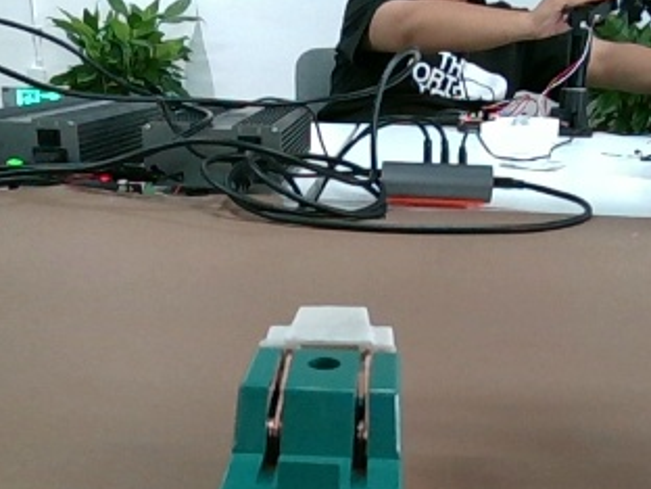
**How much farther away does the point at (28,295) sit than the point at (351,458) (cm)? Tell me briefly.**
About 22.3 cm further away.

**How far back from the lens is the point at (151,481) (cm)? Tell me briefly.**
24.8 cm, roughly.

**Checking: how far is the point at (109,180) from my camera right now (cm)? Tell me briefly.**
I'd say 69.0 cm.

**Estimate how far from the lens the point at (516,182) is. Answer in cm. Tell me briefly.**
69.4 cm.

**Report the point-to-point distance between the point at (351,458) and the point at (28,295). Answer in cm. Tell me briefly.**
Roughly 27.6 cm in a straight line.

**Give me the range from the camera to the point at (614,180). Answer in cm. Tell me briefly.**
Somewhere near 84.9 cm.

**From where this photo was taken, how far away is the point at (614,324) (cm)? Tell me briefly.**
Looks like 39.2 cm.

